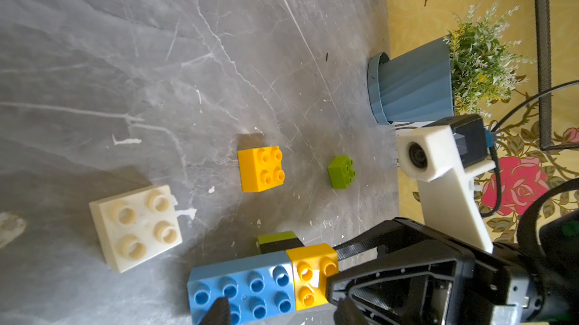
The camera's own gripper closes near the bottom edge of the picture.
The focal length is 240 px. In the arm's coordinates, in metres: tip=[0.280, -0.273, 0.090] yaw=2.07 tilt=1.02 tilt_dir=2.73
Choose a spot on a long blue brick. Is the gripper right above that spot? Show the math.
Long blue brick: pixel (244, 290)
Going straight down, the gripper lands at: (203, 283)
Offset right in the picture ≈ 0.019 m
Offset up in the picture ≈ -0.006 m
Picture right, in the arm's axes = (cos(yaw), sin(yaw)) = (cos(2.07), sin(2.07)) = (-0.479, 0.878)
Picture up, in the arm's axes = (-sin(yaw), cos(yaw)) = (-0.878, -0.479)
Move = offset right × picture right + offset up × picture up = 0.019 × (-0.479, 0.878) + (-0.006) × (-0.878, -0.479) = (-0.004, 0.020) m
Goal = tip + move = (0.280, -0.273) + (-0.004, 0.020) = (0.276, -0.253) m
Length of the move = √((-0.004)² + 0.020²) = 0.02040 m
Lined up (within 0.02 m)? 0.02040 ≥ 0.02, so no
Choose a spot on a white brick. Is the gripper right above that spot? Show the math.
White brick: pixel (135, 228)
Going straight down, the gripper lands at: (203, 283)
Offset right in the picture ≈ -0.031 m
Offset up in the picture ≈ 0.031 m
Picture right, in the arm's axes = (cos(yaw), sin(yaw)) = (cos(2.07), sin(2.07)) = (-0.479, 0.878)
Picture up, in the arm's axes = (-sin(yaw), cos(yaw)) = (-0.878, -0.479)
Move = offset right × picture right + offset up × picture up = -0.031 × (-0.479, 0.878) + 0.031 × (-0.878, -0.479) = (-0.012, -0.042) m
Goal = tip + move = (0.280, -0.273) + (-0.012, -0.042) = (0.268, -0.315) m
Length of the move = √((-0.012)² + (-0.042)²) = 0.044 m
Lined up (within 0.02 m)? 0.044 ≥ 0.02, so no
